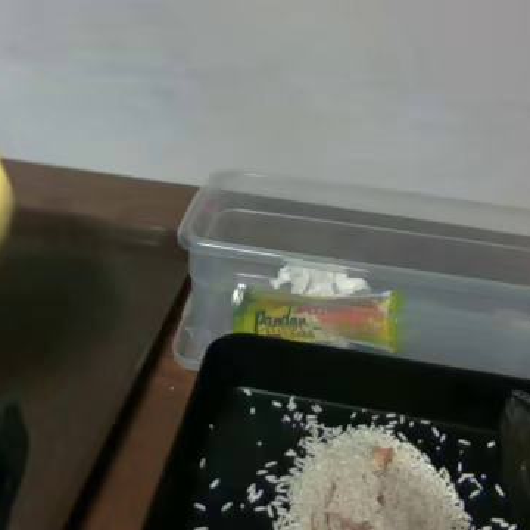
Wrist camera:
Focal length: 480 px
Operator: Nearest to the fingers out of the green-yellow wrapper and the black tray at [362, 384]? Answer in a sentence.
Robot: Between the black tray and the green-yellow wrapper, the end-of-arm tool is nearest to the black tray.
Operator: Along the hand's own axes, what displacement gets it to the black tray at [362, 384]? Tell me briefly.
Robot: Move 7.0 cm right, 12.7 cm down and 17.5 cm forward.
